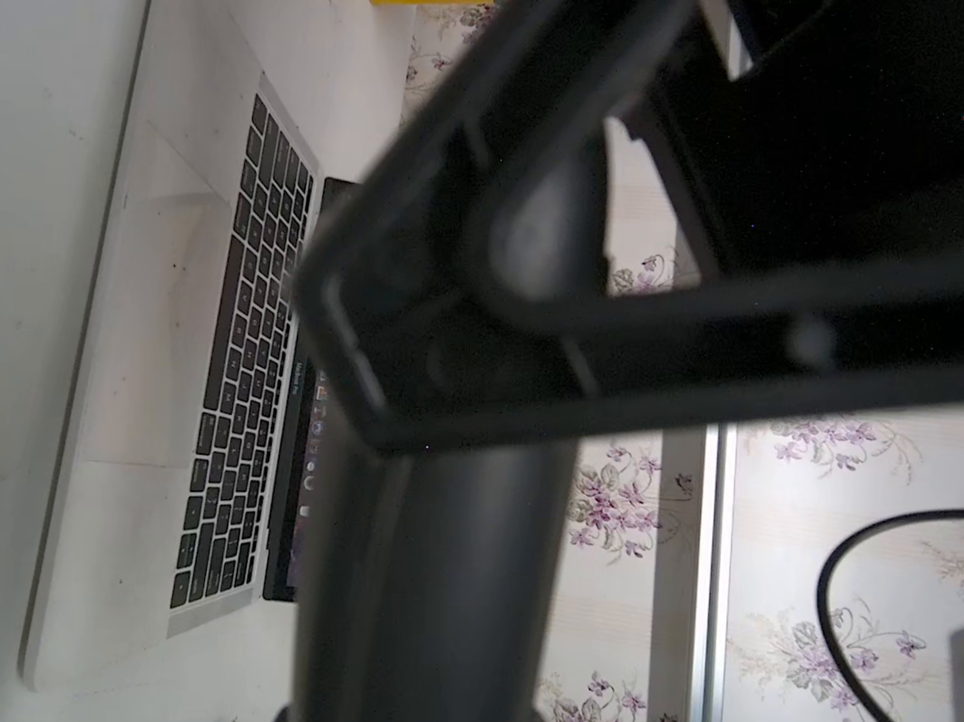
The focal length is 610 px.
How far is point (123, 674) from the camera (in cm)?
29.6
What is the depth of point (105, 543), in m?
0.259
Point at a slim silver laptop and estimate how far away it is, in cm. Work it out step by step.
Pixel: (152, 555)
Edges: (136, 651), (247, 45)
Apparent size = sqrt((247 - 136)**2 + (651 - 45)**2) = 616 px
Actual size ~ 29.9 cm
Distance = focal length * actual size / apparent size = 610 * 29.9 / 616 = 29.6 cm
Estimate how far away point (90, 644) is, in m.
0.255
